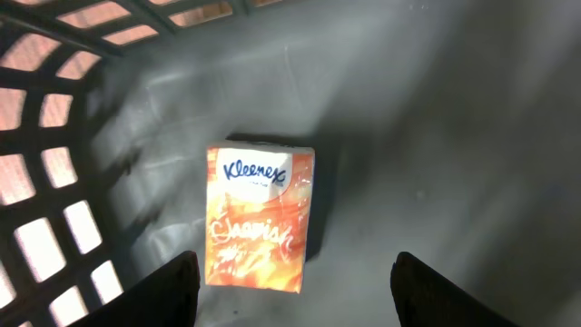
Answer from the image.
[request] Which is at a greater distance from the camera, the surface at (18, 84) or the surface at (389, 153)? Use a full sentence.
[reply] Comparing the surface at (18, 84) with the surface at (389, 153), the object at greater depth is the surface at (389, 153).
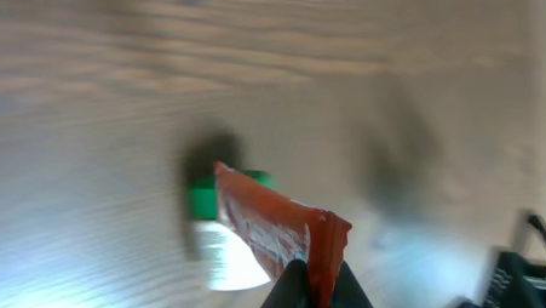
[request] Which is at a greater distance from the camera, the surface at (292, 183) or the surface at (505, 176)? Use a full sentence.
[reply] Comparing the surface at (292, 183) with the surface at (505, 176), the object at greater depth is the surface at (505, 176).
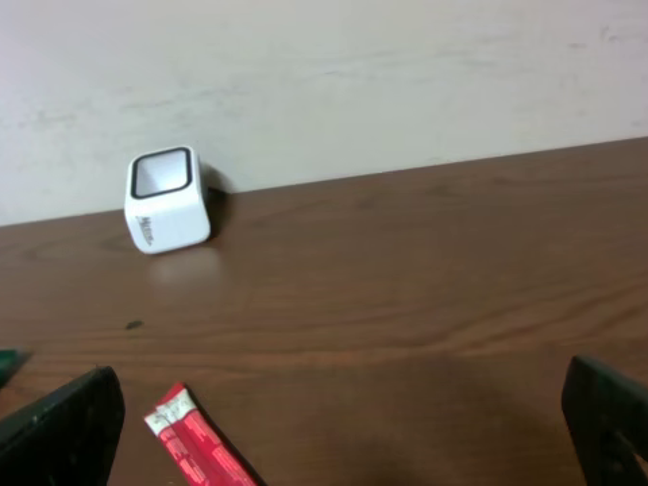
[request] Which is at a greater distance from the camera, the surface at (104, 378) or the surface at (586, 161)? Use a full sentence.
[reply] Comparing the surface at (104, 378) with the surface at (586, 161), the object at greater depth is the surface at (586, 161).
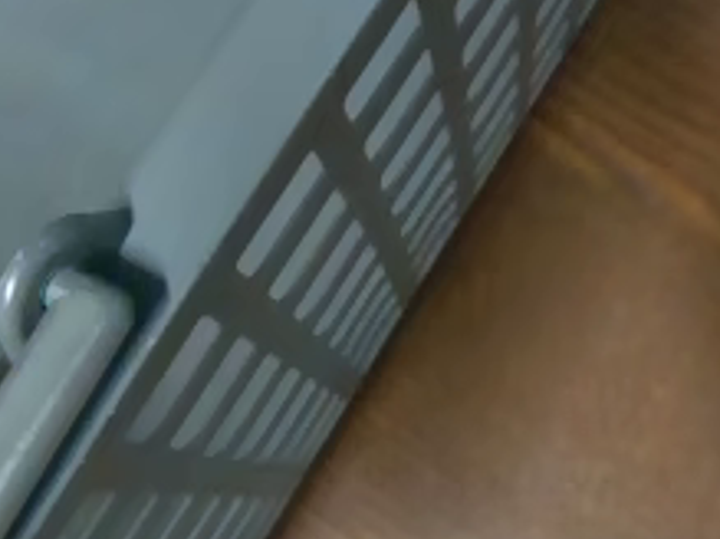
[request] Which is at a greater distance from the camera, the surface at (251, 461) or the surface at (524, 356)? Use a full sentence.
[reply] Comparing the surface at (251, 461) with the surface at (524, 356), the object at greater depth is the surface at (524, 356).
